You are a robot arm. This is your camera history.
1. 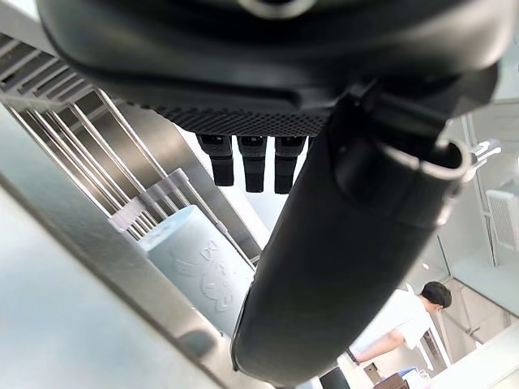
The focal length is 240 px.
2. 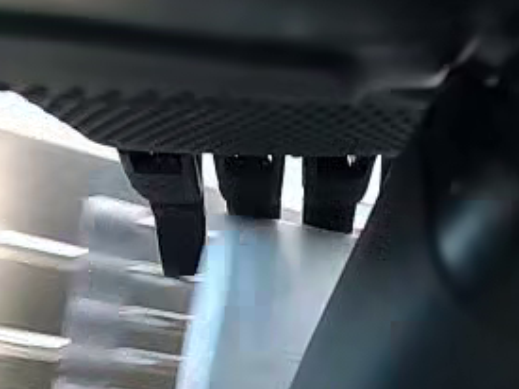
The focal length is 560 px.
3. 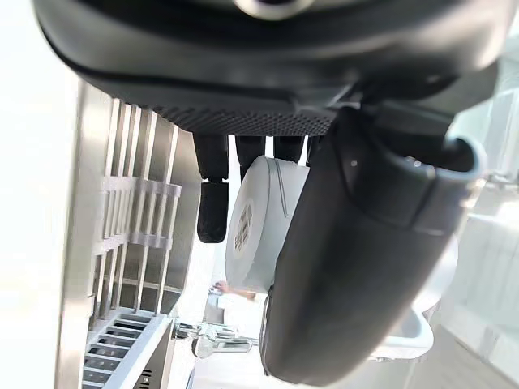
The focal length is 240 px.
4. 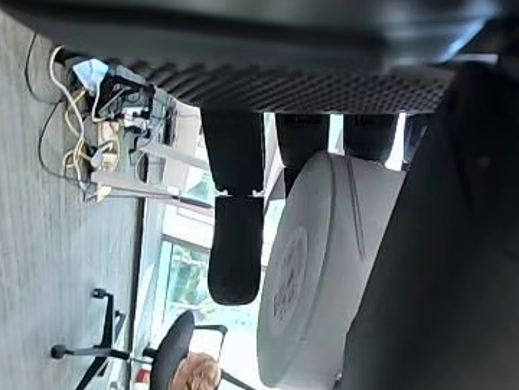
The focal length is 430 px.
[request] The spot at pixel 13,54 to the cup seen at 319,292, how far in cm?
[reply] About 143.4 centimeters.
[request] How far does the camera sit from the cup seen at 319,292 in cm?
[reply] About 9.1 centimeters.
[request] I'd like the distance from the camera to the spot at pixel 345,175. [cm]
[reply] About 10.1 centimeters.
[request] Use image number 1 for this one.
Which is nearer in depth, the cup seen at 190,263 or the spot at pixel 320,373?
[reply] The spot at pixel 320,373 is the nearer one.
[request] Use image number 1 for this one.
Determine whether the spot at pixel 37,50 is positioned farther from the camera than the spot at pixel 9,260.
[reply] yes
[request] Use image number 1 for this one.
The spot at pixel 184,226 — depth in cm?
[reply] Estimated at 17.9 centimeters.
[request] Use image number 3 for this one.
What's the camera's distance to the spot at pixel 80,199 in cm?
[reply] Roughly 12.9 centimeters from the viewpoint.
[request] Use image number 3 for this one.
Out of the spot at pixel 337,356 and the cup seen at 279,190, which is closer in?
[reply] The spot at pixel 337,356, by the look of it.
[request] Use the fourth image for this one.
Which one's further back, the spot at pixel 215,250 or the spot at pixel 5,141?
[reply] That would be the spot at pixel 5,141.
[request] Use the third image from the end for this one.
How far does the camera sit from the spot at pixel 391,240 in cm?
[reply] About 4.9 centimeters.
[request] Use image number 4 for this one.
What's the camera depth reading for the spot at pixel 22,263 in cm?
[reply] I'd say 160.5 centimeters.
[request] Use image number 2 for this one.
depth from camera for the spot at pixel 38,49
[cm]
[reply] Approximately 5.3 centimeters.
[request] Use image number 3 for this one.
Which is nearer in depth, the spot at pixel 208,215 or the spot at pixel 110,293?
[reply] The spot at pixel 208,215 is nearer the lens.
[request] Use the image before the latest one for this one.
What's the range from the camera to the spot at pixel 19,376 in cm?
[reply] Roughly 10.6 centimeters.
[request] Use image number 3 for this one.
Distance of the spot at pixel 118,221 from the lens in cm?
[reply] It's roughly 32.6 centimeters from the lens.
